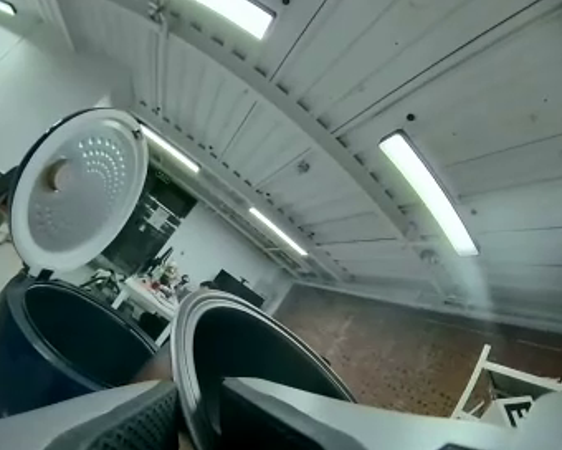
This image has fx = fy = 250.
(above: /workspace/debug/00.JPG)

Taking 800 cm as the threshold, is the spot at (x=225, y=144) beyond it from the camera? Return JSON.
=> {"estimate": false}
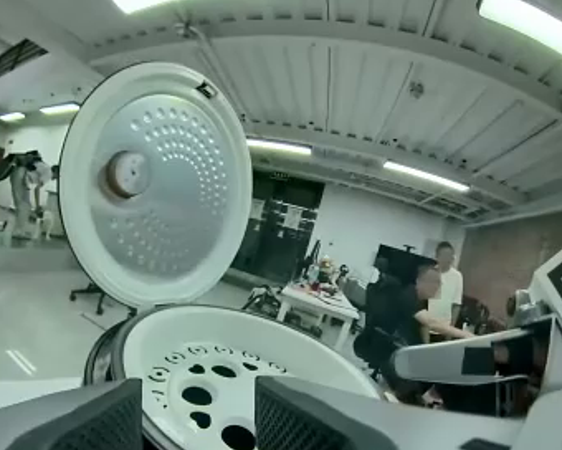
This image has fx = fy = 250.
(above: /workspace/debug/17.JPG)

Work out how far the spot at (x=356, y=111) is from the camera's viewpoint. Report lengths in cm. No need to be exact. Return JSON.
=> {"estimate_cm": 313}
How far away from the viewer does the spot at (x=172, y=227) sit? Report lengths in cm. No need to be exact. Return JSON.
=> {"estimate_cm": 26}
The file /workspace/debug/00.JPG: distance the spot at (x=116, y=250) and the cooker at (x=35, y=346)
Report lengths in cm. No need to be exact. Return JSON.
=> {"estimate_cm": 516}
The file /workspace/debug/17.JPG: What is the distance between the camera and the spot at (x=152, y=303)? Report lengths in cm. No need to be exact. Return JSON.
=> {"estimate_cm": 22}
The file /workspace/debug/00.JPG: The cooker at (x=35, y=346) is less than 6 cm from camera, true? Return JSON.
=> {"estimate": false}
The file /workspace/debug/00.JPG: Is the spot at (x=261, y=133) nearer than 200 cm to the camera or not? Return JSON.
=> {"estimate": false}
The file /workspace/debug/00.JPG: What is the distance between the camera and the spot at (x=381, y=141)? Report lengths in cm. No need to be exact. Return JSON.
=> {"estimate_cm": 174}
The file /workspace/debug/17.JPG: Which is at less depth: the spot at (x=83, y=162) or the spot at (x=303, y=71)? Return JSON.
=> {"estimate": "spot at (x=83, y=162)"}
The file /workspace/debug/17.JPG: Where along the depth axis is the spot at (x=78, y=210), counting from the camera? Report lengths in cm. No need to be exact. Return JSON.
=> {"estimate_cm": 15}
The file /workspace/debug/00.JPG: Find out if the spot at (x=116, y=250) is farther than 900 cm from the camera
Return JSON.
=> {"estimate": false}
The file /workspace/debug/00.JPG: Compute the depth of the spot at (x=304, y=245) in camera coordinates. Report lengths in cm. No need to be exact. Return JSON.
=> {"estimate_cm": 451}
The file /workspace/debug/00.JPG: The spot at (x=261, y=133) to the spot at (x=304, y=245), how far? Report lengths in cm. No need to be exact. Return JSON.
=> {"estimate_cm": 221}
